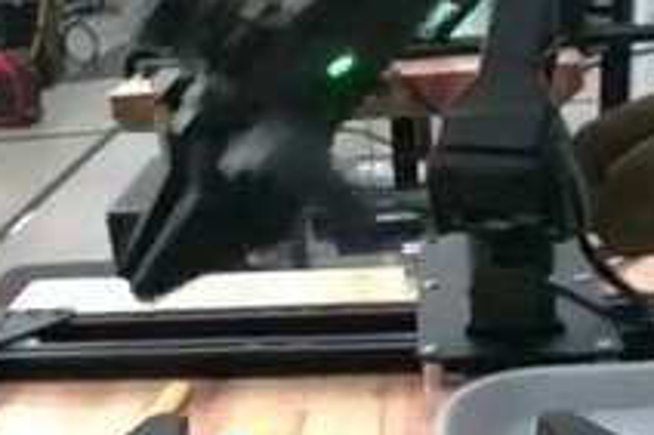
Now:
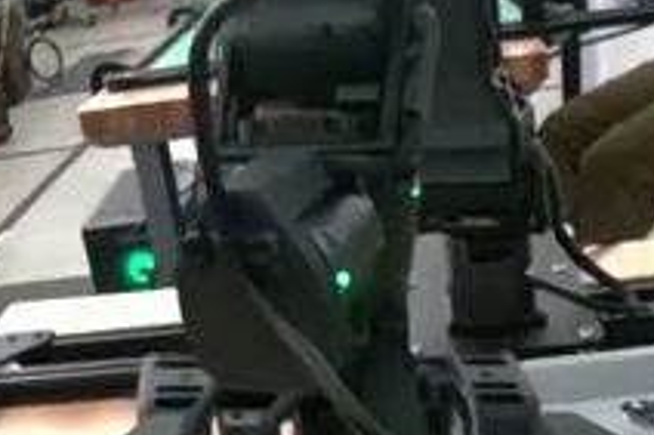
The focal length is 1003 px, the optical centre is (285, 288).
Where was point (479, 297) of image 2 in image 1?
[498, 301]
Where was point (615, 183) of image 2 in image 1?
[640, 198]
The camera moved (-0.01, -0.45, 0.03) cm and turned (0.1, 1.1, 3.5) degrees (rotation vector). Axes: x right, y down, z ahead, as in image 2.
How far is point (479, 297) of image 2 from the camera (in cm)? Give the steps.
Same point in image 1: (498, 301)
Lens distortion: small
Corrected for the turn = (498, 301) rotated by (-0.1, -1.1, -3.5) degrees = (478, 290)
Disparity in y = 290 − 297 = -7 px, too small to triangulate
Depth by eye ≈ 64.1 cm
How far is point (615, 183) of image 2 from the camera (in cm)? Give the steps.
Same point in image 1: (640, 198)
Lens distortion: small
Corrected for the turn = (640, 198) rotated by (-0.1, -1.1, -3.5) degrees = (612, 180)
Disparity in x = 612 − 615 = -3 px, too small to triangulate
Depth by eye ≈ 193.5 cm
